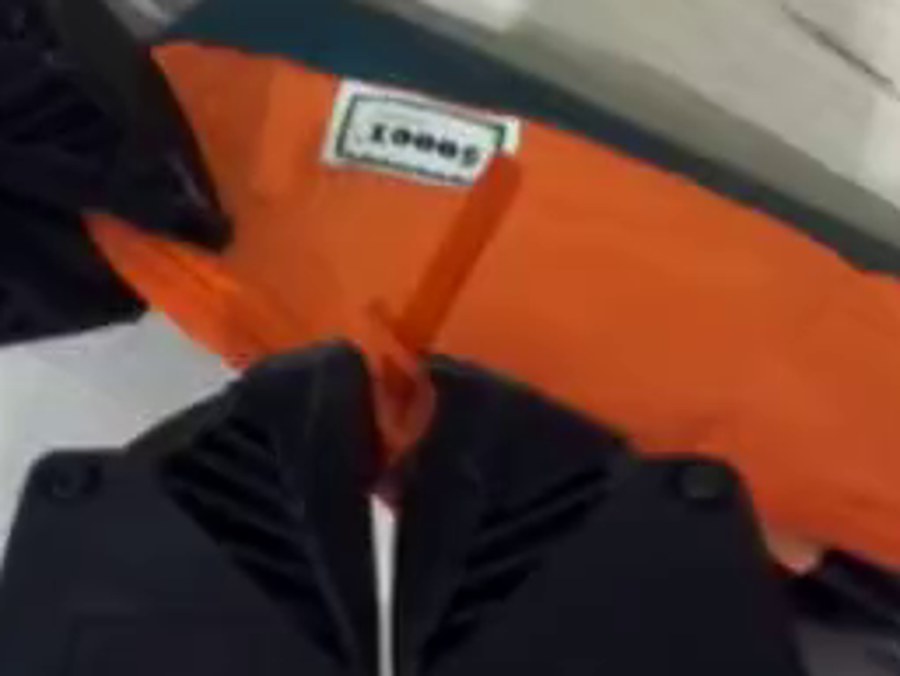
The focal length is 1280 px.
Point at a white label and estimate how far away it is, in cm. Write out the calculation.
Pixel: (404, 134)
Endpoints: (330, 120), (495, 153)
Span in pixels = sqrt((495 - 330)^2 + (153 - 120)^2) = 168 px
Physical span ≈ 3.3 cm
Depth = focal length * physical span / span in pixels = 1280 * 3.3 / 168 = 25.1 cm
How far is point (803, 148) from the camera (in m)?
0.294
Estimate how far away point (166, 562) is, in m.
0.136
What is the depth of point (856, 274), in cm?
24.5
